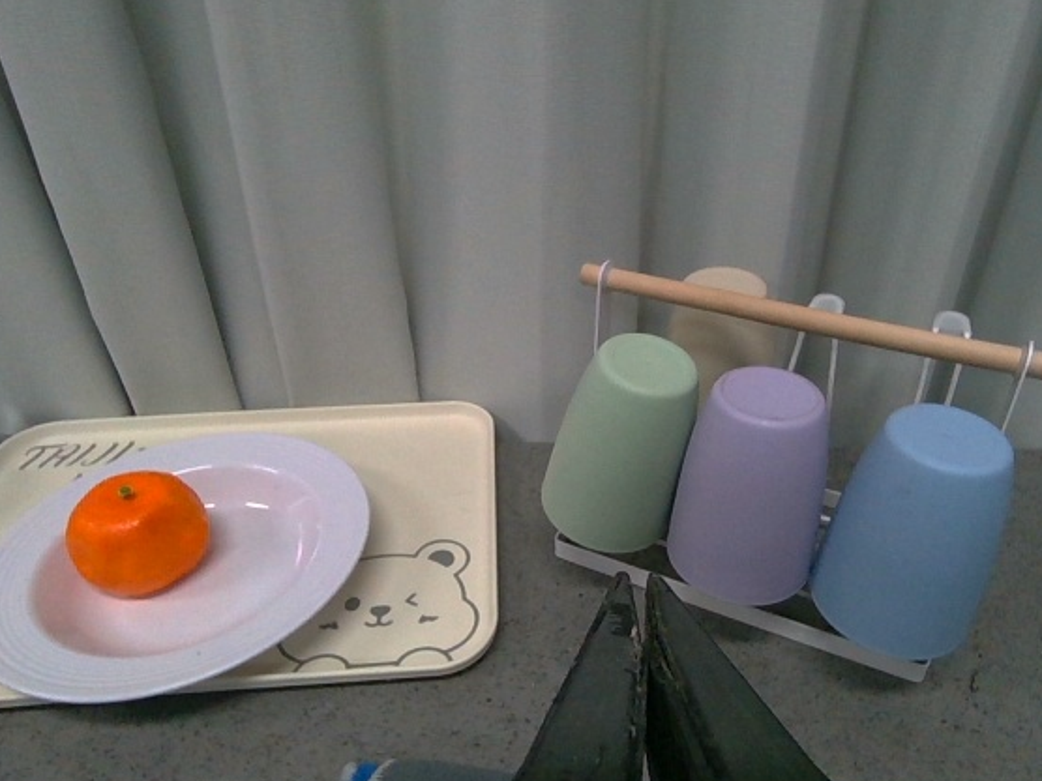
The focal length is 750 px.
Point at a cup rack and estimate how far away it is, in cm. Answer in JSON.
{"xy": [819, 319], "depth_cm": 40.5}
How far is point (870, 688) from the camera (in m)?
0.41
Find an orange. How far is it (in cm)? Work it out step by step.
Location: (137, 534)
Edges: (103, 482), (172, 584)
Size in the image = √((172 − 103)² + (584 − 482)²) = 123 px
Real size ≈ 7.3 cm
Depth = focal length × real size ÷ size in the image = 750 × 7.3 ÷ 123 = 44.5 cm
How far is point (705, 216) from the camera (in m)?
0.52
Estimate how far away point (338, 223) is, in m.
0.51
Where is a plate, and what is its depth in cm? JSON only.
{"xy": [276, 585], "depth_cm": 45.4}
